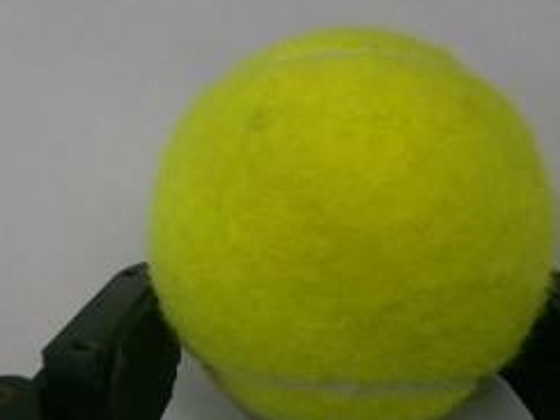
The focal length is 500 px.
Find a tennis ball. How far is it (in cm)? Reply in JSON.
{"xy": [352, 210], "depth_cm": 5.6}
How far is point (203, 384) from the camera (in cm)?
11.5
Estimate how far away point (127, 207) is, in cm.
13.0
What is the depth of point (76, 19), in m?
0.15
